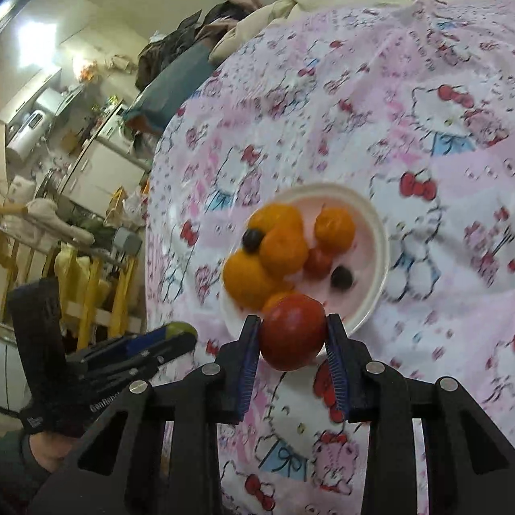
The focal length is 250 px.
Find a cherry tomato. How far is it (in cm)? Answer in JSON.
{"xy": [292, 334], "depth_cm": 10.6}
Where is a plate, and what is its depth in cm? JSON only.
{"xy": [368, 255], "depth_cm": 22.2}
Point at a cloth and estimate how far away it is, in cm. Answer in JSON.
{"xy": [469, 121], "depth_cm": 19.4}
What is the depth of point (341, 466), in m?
0.152
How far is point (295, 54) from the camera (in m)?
0.396
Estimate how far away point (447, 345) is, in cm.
15.6
